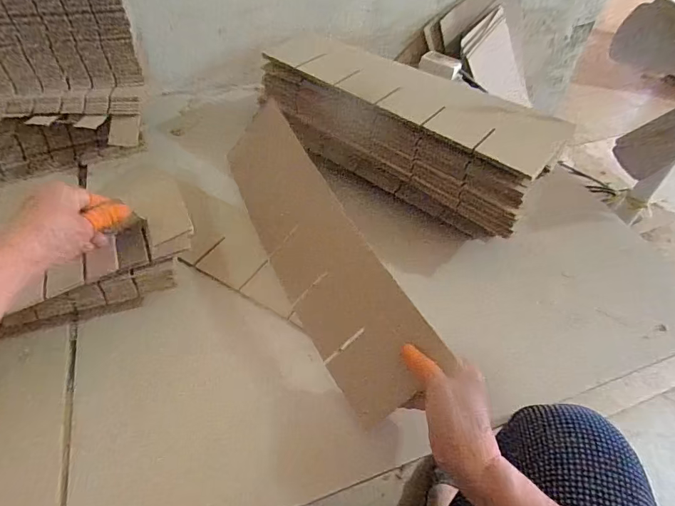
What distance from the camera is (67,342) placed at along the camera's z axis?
0.463 m

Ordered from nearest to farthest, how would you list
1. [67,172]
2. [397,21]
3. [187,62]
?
1. [67,172]
2. [187,62]
3. [397,21]

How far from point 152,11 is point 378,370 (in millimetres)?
739

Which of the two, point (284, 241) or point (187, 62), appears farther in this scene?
point (187, 62)

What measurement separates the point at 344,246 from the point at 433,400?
179mm

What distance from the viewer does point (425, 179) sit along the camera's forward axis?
56.2 centimetres

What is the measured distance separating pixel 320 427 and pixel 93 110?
568 mm

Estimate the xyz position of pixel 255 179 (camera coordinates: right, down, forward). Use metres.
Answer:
(-0.109, -0.098, 0.534)

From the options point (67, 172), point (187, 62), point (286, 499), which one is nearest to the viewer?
point (286, 499)

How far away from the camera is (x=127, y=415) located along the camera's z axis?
42.2 cm

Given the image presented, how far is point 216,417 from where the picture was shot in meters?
0.429

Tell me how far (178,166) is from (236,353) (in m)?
0.376

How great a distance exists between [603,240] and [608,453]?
358 mm

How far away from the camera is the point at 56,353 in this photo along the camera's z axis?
1.490 feet

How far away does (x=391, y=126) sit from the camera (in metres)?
0.552

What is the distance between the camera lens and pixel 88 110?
1.989 ft

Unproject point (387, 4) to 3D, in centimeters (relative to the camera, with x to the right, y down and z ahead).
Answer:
(10.8, -53.7, 86.4)

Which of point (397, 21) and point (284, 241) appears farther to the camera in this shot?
point (397, 21)

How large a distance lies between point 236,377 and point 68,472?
0.173 metres

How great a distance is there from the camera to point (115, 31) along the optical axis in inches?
23.54

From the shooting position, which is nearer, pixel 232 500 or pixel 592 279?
pixel 232 500

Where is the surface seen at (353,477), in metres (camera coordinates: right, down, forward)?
(0.015, 0.218, 0.389)

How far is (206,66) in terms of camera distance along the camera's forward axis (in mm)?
806
